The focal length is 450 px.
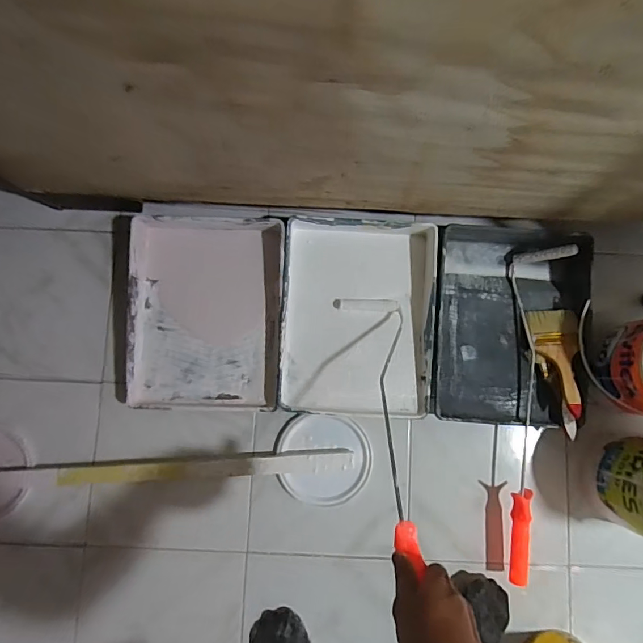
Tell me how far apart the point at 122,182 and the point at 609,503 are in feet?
3.34

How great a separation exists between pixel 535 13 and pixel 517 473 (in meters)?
0.73

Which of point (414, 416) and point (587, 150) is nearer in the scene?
point (587, 150)

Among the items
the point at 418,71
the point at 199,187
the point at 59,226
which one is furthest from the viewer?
the point at 59,226

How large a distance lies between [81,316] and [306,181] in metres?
0.52

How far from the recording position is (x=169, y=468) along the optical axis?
836mm

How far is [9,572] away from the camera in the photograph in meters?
0.84

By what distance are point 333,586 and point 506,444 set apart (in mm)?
420

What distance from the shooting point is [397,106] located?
50.6 centimetres

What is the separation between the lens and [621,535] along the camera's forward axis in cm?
82.9

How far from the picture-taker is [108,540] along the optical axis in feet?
2.78

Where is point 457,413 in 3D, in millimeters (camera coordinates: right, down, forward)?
(250, 170, 822)

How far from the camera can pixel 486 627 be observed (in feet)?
2.54

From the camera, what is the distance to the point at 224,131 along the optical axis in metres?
0.60

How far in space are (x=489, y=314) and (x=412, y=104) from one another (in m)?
0.49

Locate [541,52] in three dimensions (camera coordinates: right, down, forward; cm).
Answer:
(20.4, -24.9, 41.2)

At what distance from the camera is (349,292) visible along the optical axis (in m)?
0.86

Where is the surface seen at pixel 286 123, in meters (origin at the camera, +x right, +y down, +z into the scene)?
(-0.043, -0.242, 0.545)

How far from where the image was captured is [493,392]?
829 mm

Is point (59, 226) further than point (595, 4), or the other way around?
point (59, 226)

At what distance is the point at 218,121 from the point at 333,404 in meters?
0.51

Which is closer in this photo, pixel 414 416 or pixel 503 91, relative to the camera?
pixel 503 91

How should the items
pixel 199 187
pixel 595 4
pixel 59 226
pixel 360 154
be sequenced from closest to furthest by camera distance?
pixel 595 4, pixel 360 154, pixel 199 187, pixel 59 226
